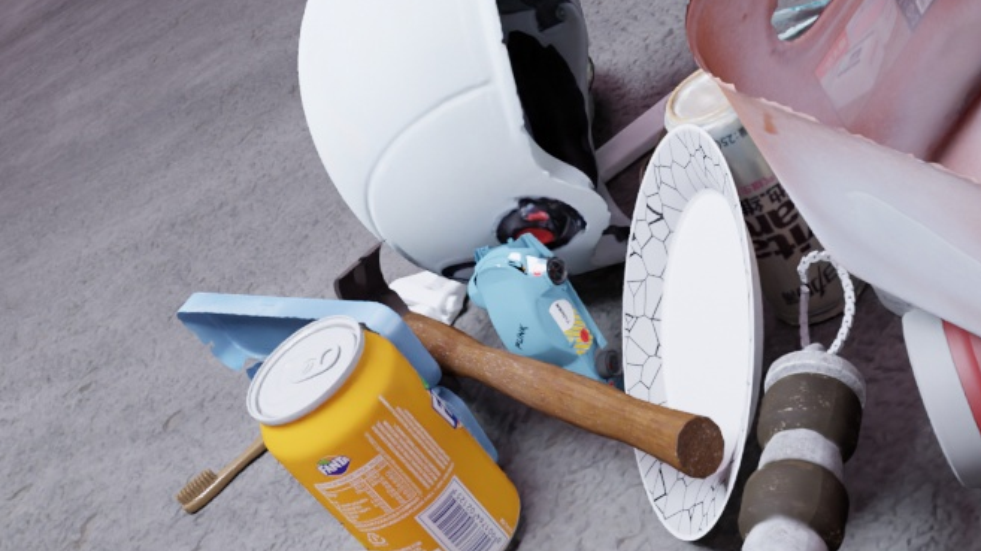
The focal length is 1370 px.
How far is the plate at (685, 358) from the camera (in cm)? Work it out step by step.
Opposite edges: (693, 126), (693, 541)
Real size parallel to the image plane ≈ 19.2 cm
Size in pixels = 541 - 126 = 415 px
Depth = focal length · real size / size in pixels = 1370 · 19.2 / 415 = 63.4 cm
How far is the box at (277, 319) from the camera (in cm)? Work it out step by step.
Opposite edges: (177, 317), (478, 421)
Real size parallel to the image plane ≈ 18.5 cm
Size in pixels = √((478 - 177)² + (421 - 317)²) = 318 px
Depth = focal length · real size / size in pixels = 1370 · 18.5 / 318 = 79.7 cm
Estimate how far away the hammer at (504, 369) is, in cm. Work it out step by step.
Opposite edges: (342, 273), (721, 467)
Real size parallel to the image plane ≈ 21.5 cm
Size in pixels = √((721 - 342)² + (467 - 273)²) = 426 px
Depth = focal length · real size / size in pixels = 1370 · 21.5 / 426 = 69.1 cm
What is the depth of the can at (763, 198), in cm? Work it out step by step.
Opposite edges: (682, 81), (820, 321)
Real size parallel to the image plane ≈ 13.8 cm
Size in pixels = √((820 - 682)² + (321 - 81)²) = 277 px
Depth = focal length · real size / size in pixels = 1370 · 13.8 / 277 = 68.3 cm
